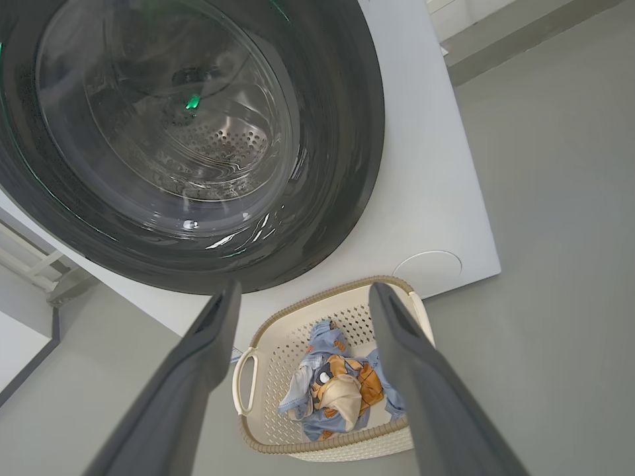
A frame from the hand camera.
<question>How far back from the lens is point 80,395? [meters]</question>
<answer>Looks like 0.947 m.</answer>
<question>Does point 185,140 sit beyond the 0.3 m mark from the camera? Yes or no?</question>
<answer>Yes</answer>
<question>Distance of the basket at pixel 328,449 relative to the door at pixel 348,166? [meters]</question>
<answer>0.317 m or so.</answer>
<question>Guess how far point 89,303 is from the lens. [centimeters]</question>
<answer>It's about 145.6 cm away.</answer>
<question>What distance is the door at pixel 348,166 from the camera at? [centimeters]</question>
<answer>I'd estimate 35.7 cm.</answer>
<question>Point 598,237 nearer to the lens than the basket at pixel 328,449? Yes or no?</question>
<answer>No</answer>
